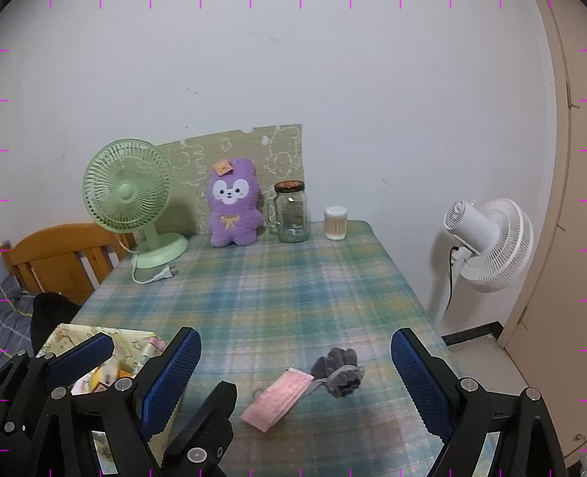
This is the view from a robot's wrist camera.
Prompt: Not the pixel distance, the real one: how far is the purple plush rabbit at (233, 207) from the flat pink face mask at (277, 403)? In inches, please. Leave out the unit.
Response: 17.9

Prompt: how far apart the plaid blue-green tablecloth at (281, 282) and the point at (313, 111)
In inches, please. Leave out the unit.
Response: 17.0

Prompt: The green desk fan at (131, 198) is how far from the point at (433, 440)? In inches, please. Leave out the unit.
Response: 25.1

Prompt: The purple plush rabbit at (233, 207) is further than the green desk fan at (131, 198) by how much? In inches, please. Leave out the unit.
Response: 5.4

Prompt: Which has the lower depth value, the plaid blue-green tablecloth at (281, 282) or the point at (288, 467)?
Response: point at (288, 467)

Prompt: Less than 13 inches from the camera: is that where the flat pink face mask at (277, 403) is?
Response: yep

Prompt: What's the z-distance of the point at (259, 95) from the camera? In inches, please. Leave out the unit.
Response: 22.6

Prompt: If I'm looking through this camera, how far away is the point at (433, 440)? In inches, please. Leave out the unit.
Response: 7.0

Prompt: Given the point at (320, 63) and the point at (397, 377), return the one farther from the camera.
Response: point at (320, 63)

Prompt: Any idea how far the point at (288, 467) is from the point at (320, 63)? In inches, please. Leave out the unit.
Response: 30.1

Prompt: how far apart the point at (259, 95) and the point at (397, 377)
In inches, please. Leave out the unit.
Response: 25.7

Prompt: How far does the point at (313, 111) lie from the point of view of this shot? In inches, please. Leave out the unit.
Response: 23.5

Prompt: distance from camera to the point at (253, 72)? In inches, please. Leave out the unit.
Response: 21.4

